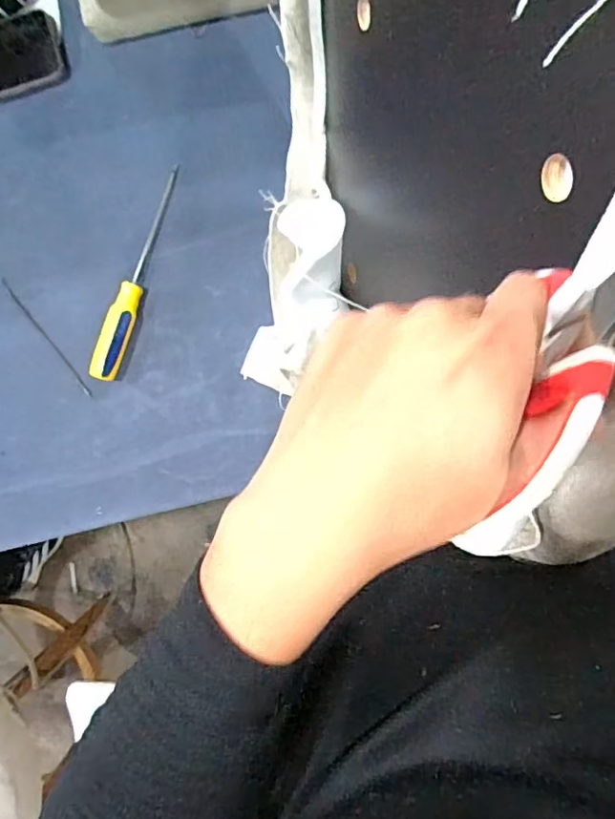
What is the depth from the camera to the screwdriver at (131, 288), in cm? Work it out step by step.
Opposite edges: (175, 166), (102, 381)
True span across the view ≈ 25.4 cm
Span in the image = √((175 - 102)² + (381 - 166)²) = 227 px
Focal length ≈ 560 px
Distance from the camera = focal length × true span / span in the image = 560 × 25.4 / 227 = 62.7 cm
